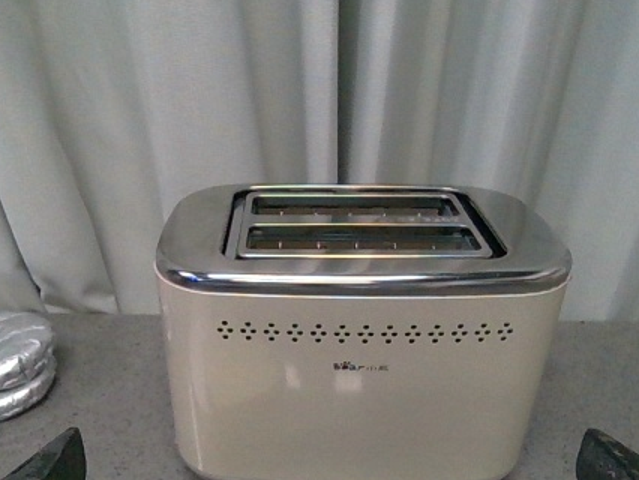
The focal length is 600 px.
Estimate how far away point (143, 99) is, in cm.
52.3
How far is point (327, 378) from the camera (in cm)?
35.6
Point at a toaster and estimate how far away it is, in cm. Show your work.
Position in the image: (357, 332)
Edges: (165, 339), (551, 339)
Span in the image = 551 − 165 = 386 px
Actual span ≈ 23.0 cm
Distance from the camera = focal length × actual span / span in the image = 600 × 23.0 / 386 = 35.8 cm
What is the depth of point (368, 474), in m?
0.40
